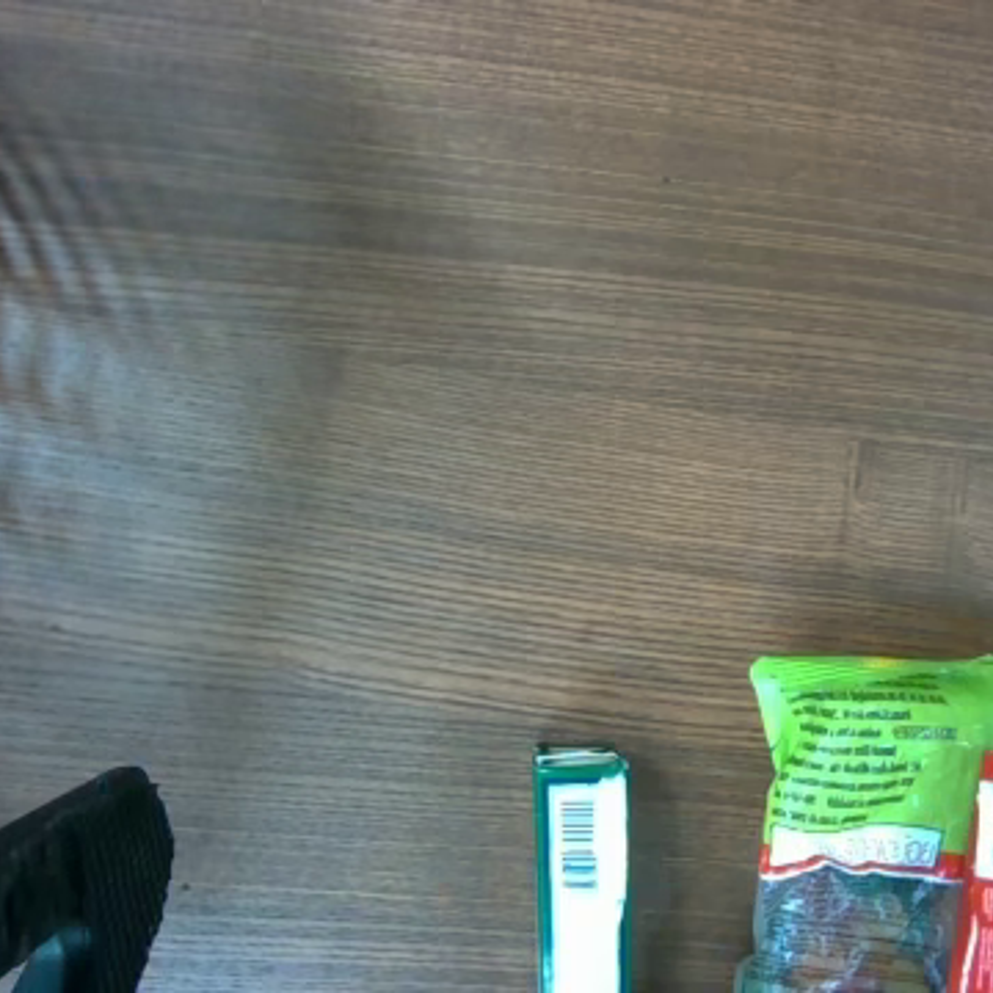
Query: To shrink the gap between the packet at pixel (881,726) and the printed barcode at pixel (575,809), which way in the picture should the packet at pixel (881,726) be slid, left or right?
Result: Left.
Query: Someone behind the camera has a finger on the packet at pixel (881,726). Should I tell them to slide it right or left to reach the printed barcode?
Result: Left.
